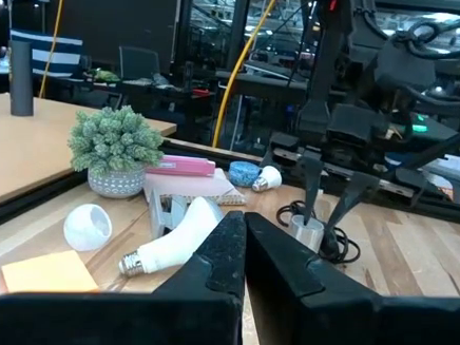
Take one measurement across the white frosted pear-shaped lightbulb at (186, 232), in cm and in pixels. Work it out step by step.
Real span ≈ 12.8 cm
Edge pixels: (135, 274), (219, 207)
Apparent span = √((219 − 135)² + (274 − 207)²) = 107 px
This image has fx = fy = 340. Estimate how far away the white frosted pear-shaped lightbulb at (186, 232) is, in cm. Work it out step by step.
Distance = focal length × real span / apparent span = 340 × 12.8 / 107 = 40.7 cm
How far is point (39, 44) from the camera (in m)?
2.215
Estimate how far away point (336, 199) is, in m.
0.693
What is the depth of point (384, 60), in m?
0.371
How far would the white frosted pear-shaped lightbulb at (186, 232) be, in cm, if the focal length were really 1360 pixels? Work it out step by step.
Distance = focal length × real span / apparent span = 1360 × 12.8 / 107 = 162.7 cm
